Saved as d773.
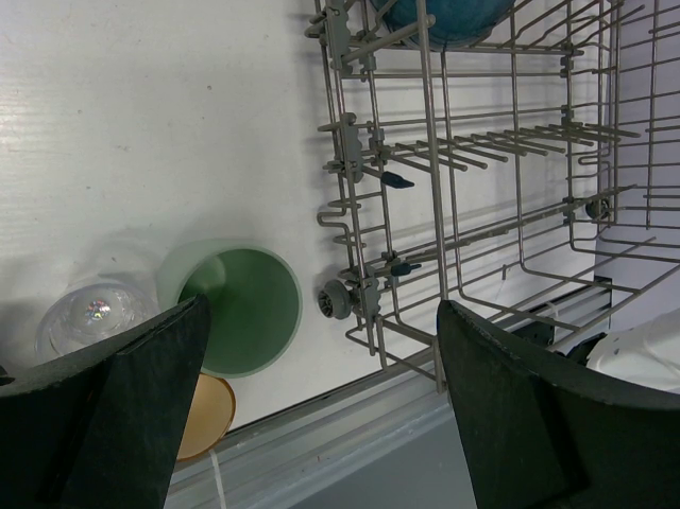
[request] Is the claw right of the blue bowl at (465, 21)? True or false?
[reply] False
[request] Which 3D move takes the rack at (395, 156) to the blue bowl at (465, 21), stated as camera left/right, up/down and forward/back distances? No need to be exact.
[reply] 28 millimetres right / 57 millimetres up / 128 millimetres back
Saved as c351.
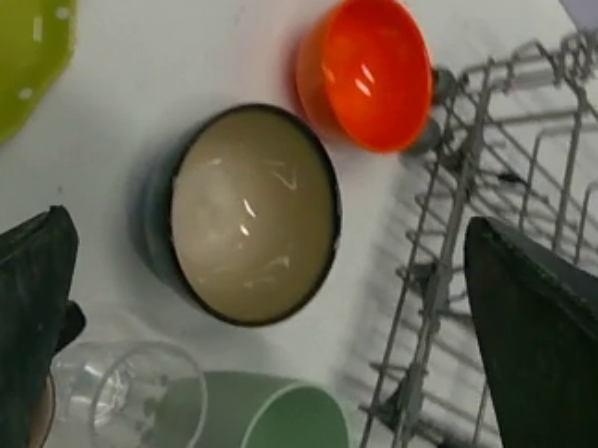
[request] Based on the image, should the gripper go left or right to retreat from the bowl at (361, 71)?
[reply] Left
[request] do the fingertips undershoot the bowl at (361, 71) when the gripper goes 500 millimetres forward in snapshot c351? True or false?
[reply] False
